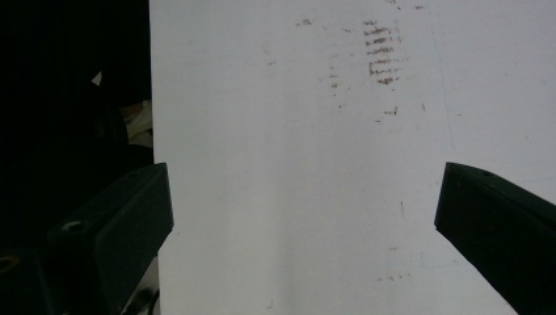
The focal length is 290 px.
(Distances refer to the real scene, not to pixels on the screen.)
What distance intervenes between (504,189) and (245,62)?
0.26 metres

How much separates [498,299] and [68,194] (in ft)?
1.80

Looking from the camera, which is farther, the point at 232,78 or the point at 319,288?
the point at 232,78

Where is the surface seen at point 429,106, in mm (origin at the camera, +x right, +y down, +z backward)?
(158, -52, -295)

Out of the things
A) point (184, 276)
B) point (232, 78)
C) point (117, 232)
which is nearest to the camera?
point (117, 232)

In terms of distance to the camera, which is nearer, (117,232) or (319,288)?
(117,232)

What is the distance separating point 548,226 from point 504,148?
0.29 meters

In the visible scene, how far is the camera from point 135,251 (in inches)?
2.85

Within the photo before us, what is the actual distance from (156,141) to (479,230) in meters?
0.27

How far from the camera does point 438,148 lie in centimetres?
29.1

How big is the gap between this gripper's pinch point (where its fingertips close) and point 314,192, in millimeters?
172

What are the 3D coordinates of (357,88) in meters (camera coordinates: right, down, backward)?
(0.082, -0.071, -0.295)

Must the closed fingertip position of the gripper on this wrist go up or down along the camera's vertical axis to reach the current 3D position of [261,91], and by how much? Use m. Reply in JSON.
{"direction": "up", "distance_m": 0.073}

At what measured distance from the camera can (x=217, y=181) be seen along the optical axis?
27.8 cm

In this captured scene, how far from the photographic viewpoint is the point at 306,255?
272 mm

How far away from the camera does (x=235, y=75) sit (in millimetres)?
291

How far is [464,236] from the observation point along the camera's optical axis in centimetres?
8.5

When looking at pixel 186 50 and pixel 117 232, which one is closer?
pixel 117 232

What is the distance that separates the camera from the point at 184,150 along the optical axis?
280 mm

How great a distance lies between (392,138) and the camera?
0.29 metres

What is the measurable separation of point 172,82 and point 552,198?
0.40 meters

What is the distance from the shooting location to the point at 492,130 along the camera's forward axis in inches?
11.62

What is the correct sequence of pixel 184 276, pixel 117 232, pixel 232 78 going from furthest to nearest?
pixel 232 78 → pixel 184 276 → pixel 117 232

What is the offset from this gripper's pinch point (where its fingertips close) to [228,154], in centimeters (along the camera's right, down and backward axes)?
(-5.7, -0.9, -16.9)

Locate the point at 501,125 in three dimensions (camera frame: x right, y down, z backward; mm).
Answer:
(235, -33, -296)

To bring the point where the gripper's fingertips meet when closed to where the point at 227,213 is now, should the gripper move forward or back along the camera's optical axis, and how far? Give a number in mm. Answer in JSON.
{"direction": "forward", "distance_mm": 162}

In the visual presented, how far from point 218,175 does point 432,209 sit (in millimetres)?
215
